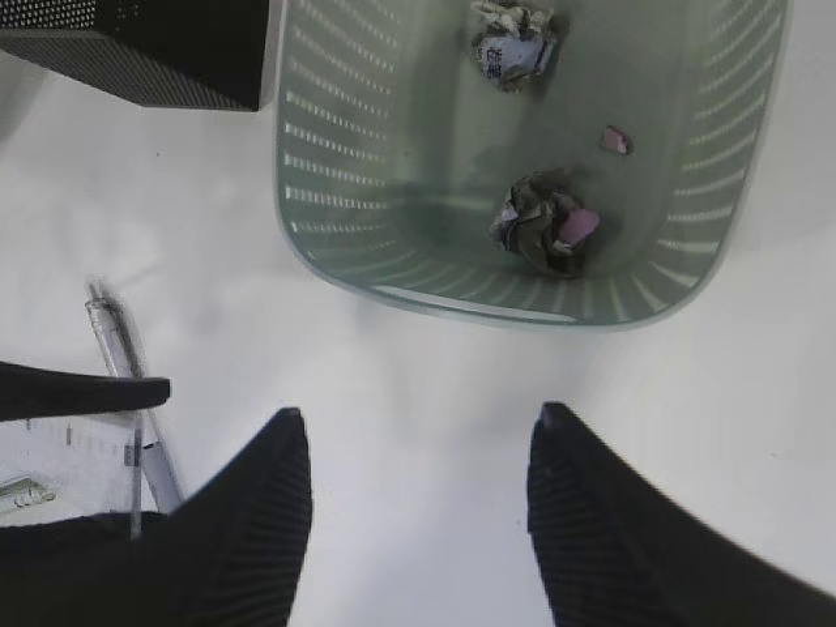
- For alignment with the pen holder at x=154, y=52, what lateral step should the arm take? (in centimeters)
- Left 9.7 cm
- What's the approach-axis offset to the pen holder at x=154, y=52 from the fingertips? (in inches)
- 6.7 in
